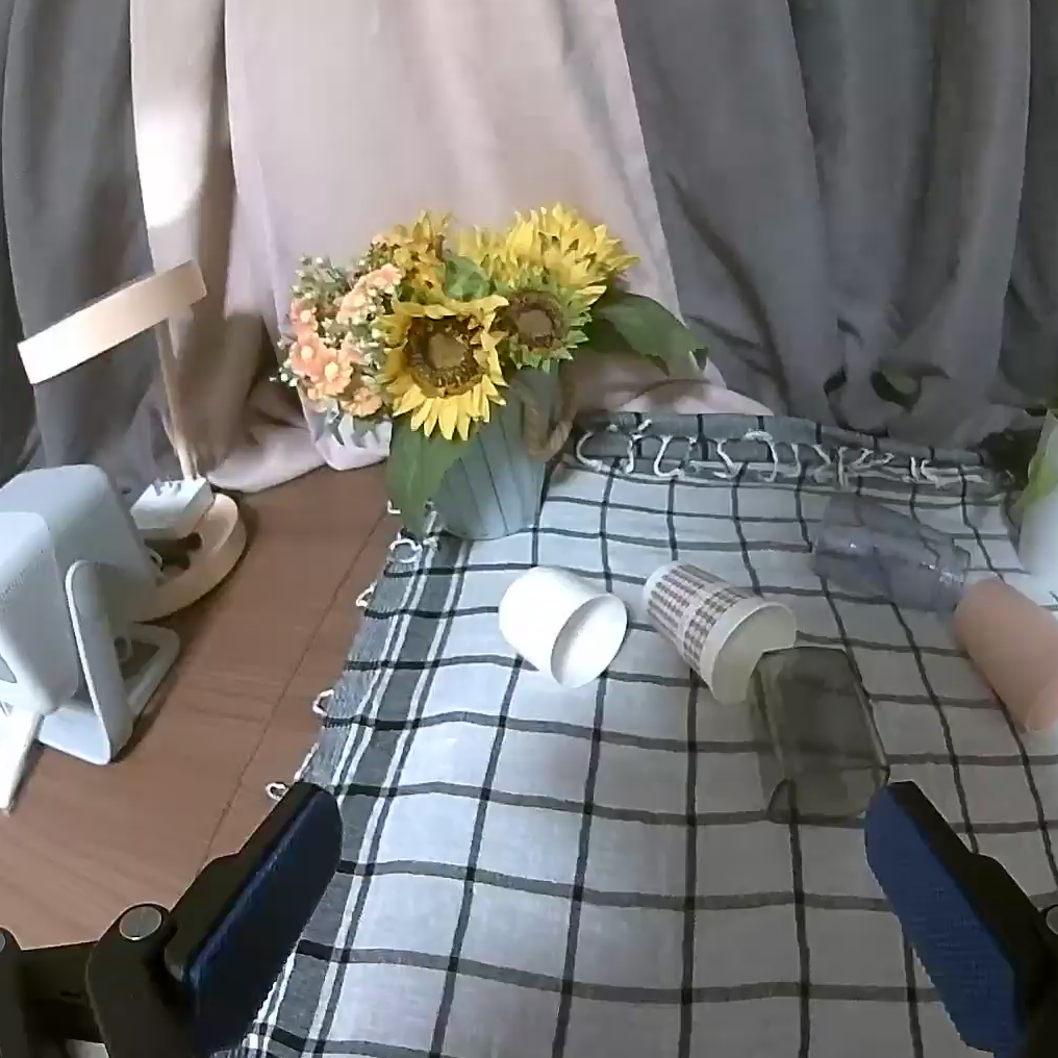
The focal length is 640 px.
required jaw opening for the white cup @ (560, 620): 86 millimetres
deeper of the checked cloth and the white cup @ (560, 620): The white cup
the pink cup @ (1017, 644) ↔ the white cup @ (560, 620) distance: 304 millimetres
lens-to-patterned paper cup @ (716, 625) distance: 374 millimetres
